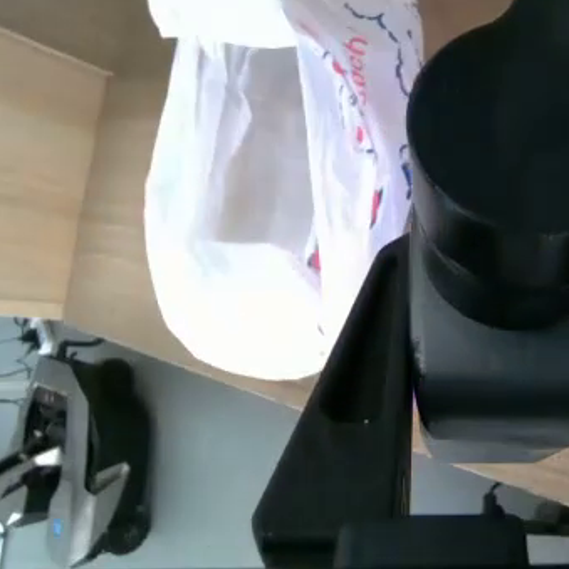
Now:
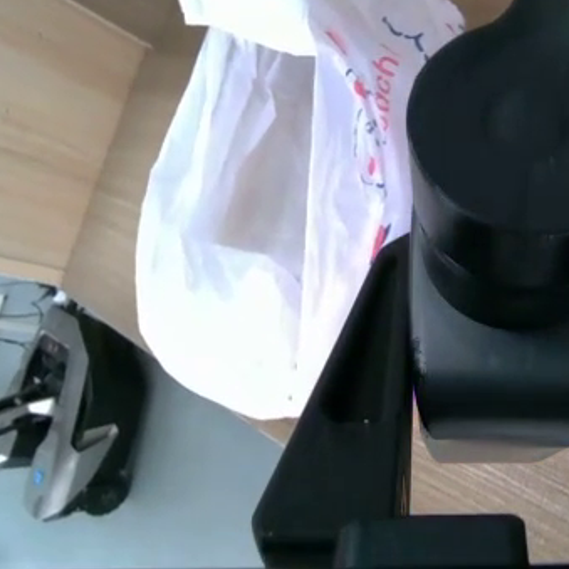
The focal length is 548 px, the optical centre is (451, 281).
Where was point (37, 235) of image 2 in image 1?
[33, 272]
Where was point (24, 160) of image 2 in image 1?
[8, 201]
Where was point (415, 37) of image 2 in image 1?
[377, 18]
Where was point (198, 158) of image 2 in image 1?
[187, 165]
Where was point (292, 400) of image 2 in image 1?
[320, 359]
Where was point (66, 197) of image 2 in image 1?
[54, 231]
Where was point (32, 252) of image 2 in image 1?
[31, 289]
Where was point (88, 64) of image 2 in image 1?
[55, 99]
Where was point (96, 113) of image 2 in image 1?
[70, 146]
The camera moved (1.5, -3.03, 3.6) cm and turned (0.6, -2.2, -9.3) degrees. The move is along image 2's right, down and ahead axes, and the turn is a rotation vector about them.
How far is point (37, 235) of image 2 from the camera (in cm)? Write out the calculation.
Match in image 1: (33, 272)
Lens distortion: too large to triangulate
Depth ≈ 65.2 cm
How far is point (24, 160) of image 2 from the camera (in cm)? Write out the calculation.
Match in image 1: (8, 201)
Lens distortion: too large to triangulate
Depth ≈ 62.2 cm
